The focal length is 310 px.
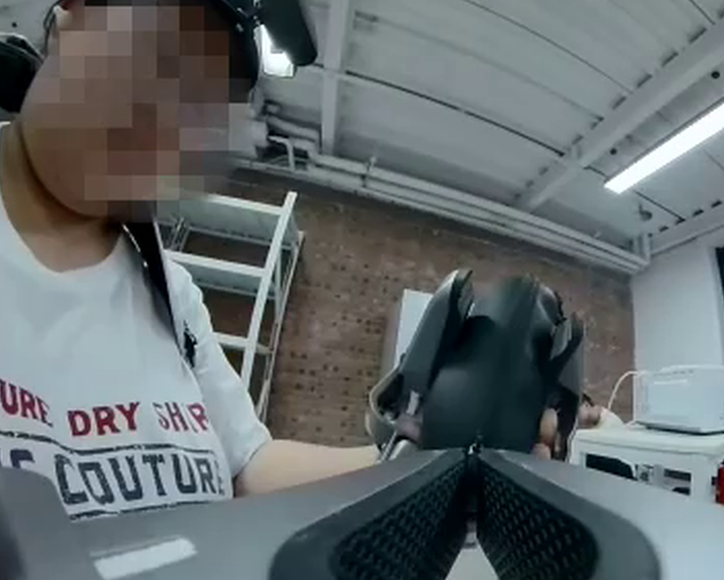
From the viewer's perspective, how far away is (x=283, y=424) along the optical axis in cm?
232.2

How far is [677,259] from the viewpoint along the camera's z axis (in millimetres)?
2245

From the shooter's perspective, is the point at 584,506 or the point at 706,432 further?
the point at 706,432

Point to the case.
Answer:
(483, 360)

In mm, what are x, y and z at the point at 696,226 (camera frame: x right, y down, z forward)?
(3328, -716, 1942)

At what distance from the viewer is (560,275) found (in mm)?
2807

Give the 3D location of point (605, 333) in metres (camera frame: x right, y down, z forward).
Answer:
(2.606, 0.494, 2.672)

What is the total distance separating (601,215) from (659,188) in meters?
0.695

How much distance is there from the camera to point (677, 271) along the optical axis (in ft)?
7.302

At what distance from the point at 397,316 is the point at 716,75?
270.2cm

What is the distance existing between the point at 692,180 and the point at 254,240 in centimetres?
383.6

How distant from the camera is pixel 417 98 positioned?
2075 millimetres

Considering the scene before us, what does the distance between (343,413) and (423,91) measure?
8.078 feet

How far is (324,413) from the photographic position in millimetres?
2358

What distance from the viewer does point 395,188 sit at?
265.3cm

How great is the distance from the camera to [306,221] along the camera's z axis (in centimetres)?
275.7

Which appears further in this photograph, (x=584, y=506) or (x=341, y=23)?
(x=341, y=23)
